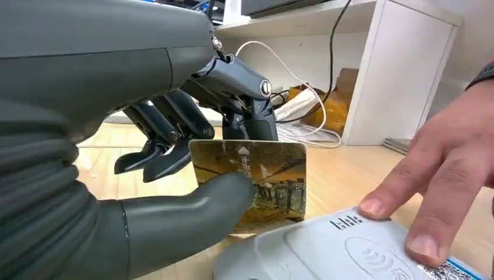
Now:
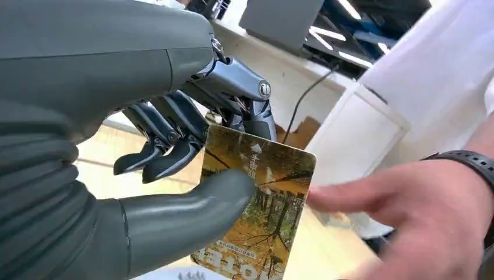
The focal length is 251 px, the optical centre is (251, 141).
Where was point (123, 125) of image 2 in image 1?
hidden
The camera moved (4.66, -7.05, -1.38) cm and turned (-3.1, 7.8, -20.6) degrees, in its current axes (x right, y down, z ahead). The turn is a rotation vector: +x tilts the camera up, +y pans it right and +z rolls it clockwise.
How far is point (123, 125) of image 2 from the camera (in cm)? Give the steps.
Same point in image 1: hidden, so can't triangulate
Estimated depth ~ 36.8 cm
